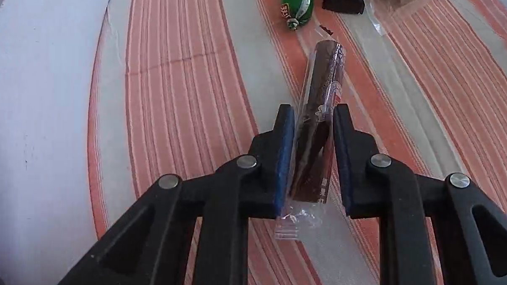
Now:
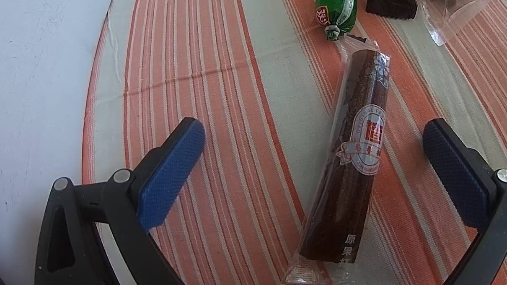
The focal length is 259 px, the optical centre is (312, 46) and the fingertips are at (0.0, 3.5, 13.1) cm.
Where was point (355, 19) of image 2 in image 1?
[311, 14]
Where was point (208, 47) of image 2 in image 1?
[194, 35]
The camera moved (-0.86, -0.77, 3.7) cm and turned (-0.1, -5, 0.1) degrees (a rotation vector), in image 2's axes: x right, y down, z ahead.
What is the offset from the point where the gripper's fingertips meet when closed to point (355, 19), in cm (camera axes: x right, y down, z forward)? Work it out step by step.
Same point in image 1: (311, 14)
Lens distortion: small
Without the rotation = (311, 14) rotated by (0.1, 5, -0.1) degrees = (334, 13)
Shift in x = 334 - 355 = -21 px
Pixels from centre = 334 - 312 = 22 px
Depth = (focal length * move right - pixels from centre * move ahead) / shift = (259 * (-0.86) - 22 * 3.7) / (-21) = (-222.74 - 81.4) / (-21) = -304.14 / (-21) = 14.5 cm
Right of the camera = (x - centre x) * depth / focal length = (355 - 312) * 14.5 / 259 = 2.4 cm
Down from the camera = (y - centre y) * depth / focal length = (19 - 46) * 14.5 / 259 = -1.5 cm
Offset = (right, down, depth) - fingertips = (2.4, -1.5, 14.5) - (0.0, 3.5, 13.1) = (2.4, -5.0, 1.4) cm
Between the fingers? no
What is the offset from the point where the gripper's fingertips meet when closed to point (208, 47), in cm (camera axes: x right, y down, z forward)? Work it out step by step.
Same point in image 1: (194, 35)
Lens distortion: too large to triangulate
Depth by eye: about 13.8 cm
Right of the camera: about -5.9 cm
Down from the camera: about 0.1 cm
Offset = (right, down, depth) - fingertips = (-5.9, 0.1, 13.8) - (0.0, 3.5, 13.1) = (-5.9, -3.4, 0.7) cm
Between the fingers? no
